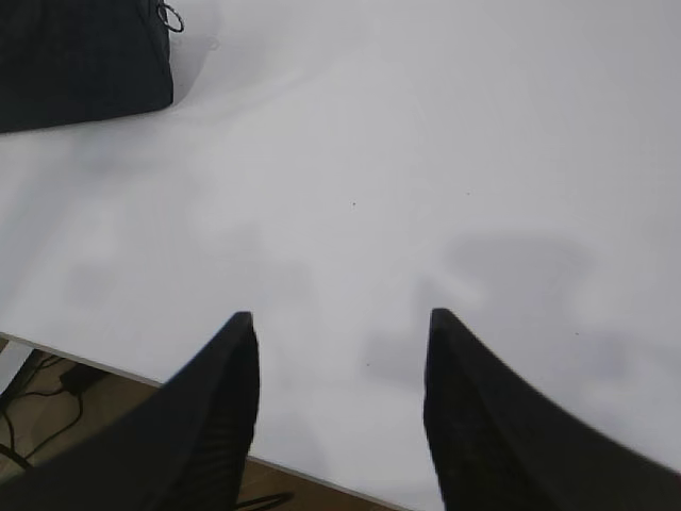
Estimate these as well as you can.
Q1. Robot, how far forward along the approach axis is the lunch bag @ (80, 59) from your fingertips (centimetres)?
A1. Something like 36.0 cm.

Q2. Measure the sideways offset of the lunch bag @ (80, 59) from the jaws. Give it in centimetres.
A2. Something like 20.5 cm to the left.

